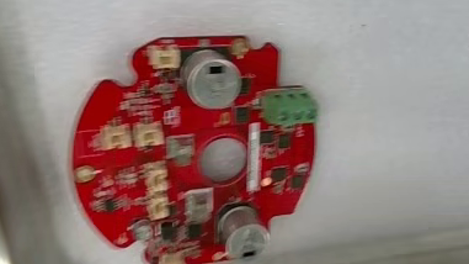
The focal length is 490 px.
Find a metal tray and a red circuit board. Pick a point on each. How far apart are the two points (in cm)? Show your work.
Metal tray: pixel (420, 33), depth ~ 17.9 cm
Red circuit board: pixel (137, 163), depth ~ 17.1 cm
Difference in the image plane ~ 11.4 cm
Depth difference = 17.9 - 17.1 = 0.8 cm
Straight-line distance = sqrt(difference in the image plane**2 + depth difference**2) = sqrt(11.4**2 + 0.8**2) = 11.4 cm
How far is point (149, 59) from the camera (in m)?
0.158
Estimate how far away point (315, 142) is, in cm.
18.9
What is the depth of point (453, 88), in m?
0.189
